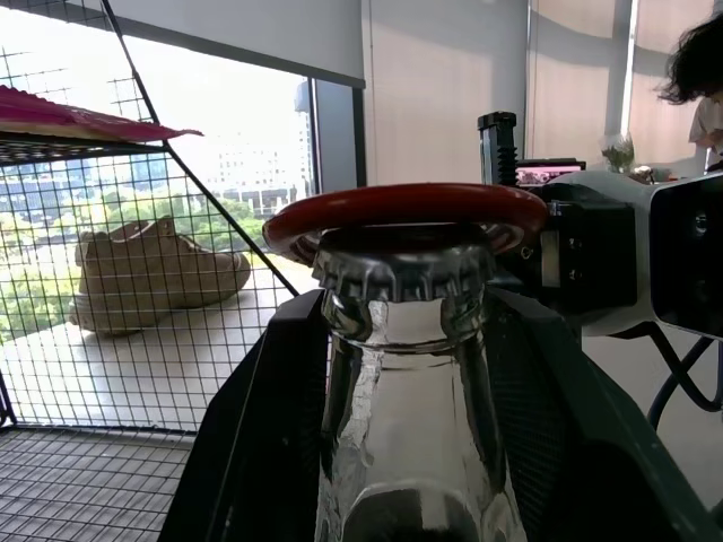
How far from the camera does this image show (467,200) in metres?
0.07

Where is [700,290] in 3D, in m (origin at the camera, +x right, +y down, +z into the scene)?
(0.096, 0.005, 0.125)

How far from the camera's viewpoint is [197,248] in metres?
0.62

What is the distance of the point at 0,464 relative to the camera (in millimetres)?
282

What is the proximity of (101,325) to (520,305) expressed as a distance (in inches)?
22.75

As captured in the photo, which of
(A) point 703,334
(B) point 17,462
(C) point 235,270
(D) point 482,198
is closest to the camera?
(D) point 482,198

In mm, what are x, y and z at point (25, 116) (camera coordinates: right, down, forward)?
(-132, -61, 172)

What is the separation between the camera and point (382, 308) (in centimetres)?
7.4

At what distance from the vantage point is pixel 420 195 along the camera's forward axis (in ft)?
0.22

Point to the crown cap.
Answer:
(402, 276)

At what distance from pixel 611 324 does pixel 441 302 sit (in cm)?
11.2

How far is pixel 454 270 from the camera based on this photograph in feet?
0.23

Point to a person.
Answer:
[700, 69]

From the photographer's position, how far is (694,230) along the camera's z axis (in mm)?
126

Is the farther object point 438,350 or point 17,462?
point 17,462

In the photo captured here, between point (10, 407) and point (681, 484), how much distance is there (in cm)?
44.2

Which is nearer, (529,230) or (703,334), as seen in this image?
(529,230)

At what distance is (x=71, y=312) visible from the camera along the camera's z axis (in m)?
0.56

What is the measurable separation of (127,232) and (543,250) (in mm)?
526
